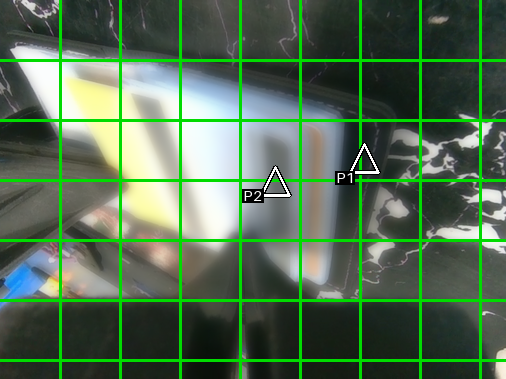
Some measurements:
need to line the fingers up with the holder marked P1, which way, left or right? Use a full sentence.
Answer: To grasp the holder marked P1, the jaws have to slide right.
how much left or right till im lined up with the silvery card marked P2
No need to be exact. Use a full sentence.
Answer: The off-center distance of the silvery card marked P2 from the gripper centerline is 11 mm to the right.
